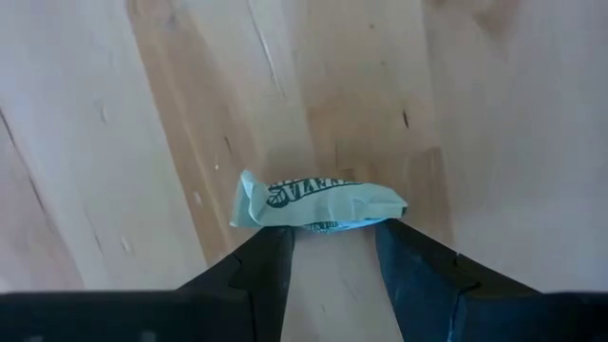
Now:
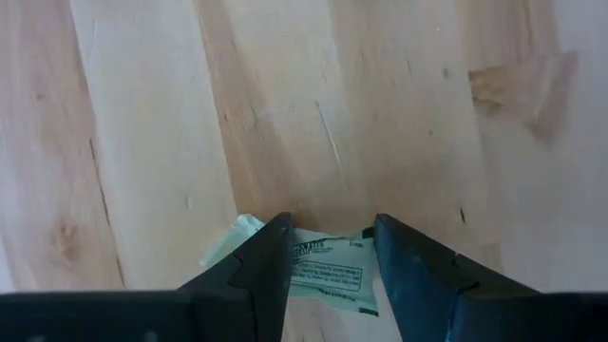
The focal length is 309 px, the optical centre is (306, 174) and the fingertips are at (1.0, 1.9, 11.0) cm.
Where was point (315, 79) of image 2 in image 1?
out of view
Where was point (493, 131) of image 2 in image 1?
[440, 26]
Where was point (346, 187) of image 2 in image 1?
[282, 96]
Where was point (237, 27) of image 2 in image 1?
out of view
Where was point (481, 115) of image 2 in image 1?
[428, 6]
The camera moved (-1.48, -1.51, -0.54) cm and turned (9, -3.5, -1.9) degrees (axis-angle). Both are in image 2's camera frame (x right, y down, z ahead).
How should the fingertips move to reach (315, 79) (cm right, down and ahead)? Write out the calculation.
Same point in image 1: out of view, so can't triangulate
Estimated depth ~ 10.3 cm
Right of the camera = (x - centre x) * depth / focal length = (315 - 306) * 10.3 / 309 = 0.3 cm
Down from the camera = (y - centre y) * depth / focal length = (79 - 174) * 10.3 / 309 = -3.2 cm
Offset = (right, down, depth) - fingertips = (0.3, -3.2, 10.3) - (1.0, 1.9, 11.0) = (-0.7, -5.1, -0.7) cm
Between the fingers? no
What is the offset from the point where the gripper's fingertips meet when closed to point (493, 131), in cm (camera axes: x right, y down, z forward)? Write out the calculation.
Same point in image 1: (440, 26)
Lens distortion: small
Without the rotation = (440, 26) rotated by (-9, 3.5, 1.9) degrees = (458, 83)
Parallax in y = 83 - 131 = -48 px
Pixels from centre = 83 - 174 = -91 px
Depth = (focal length * move down - pixels from centre * move ahead) / parallax = (309 * (-1.51) - (-91) * (-0.54)) / (-48) = (-466.59 - 49.14) / (-48) = -515.73 / (-48) = 10.7 cm
Right of the camera = (x - centre x) * depth / focal length = (493 - 306) * 10.7 / 309 = 6.5 cm
Down from the camera = (y - centre y) * depth / focal length = (131 - 174) * 10.7 / 309 = -1.5 cm
Offset = (right, down, depth) - fingertips = (6.5, -1.5, 10.7) - (1.0, 1.9, 11.0) = (5.5, -3.4, -0.3) cm
Between the fingers? no
